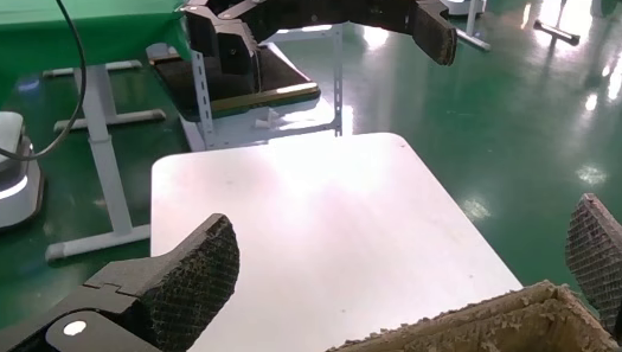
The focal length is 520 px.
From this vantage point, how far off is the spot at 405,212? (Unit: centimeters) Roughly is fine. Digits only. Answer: 92
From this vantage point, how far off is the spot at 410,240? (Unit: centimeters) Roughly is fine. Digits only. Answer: 86
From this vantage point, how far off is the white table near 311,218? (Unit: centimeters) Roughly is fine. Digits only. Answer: 92
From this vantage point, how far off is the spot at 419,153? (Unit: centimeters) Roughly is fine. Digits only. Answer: 245
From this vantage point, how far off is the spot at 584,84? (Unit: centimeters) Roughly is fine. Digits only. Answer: 306
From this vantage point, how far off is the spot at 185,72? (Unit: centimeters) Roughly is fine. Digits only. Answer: 203
